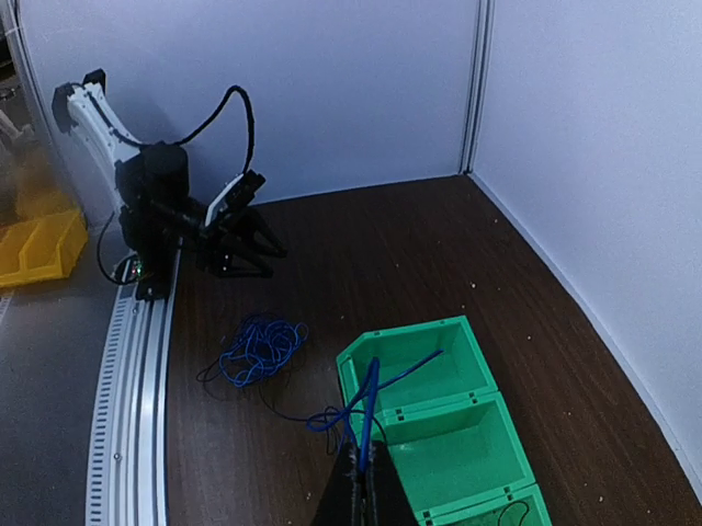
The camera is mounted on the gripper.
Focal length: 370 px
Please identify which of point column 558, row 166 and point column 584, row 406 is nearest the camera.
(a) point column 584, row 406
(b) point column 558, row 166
(a)
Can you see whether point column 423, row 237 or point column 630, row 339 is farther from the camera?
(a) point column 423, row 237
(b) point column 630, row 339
(a)
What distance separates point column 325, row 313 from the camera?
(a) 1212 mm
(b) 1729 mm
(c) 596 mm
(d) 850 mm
(c)
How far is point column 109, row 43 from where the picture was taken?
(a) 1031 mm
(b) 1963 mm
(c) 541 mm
(c)
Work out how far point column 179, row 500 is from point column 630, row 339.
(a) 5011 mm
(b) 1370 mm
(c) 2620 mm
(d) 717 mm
(d)
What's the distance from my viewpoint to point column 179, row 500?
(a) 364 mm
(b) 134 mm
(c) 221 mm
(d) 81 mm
(a)
